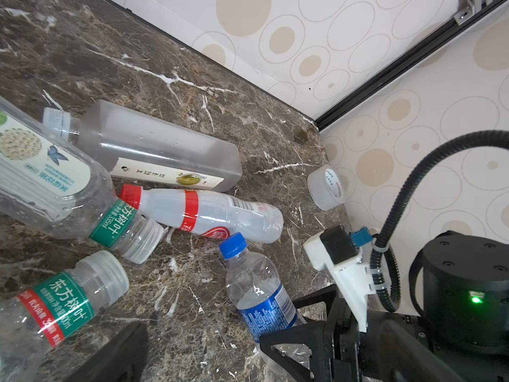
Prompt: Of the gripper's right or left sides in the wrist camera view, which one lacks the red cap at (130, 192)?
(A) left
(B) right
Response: (B) right

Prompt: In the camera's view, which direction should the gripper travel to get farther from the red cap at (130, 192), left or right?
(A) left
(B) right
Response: (B) right

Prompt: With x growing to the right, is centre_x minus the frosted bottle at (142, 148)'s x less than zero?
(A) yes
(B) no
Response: (B) no

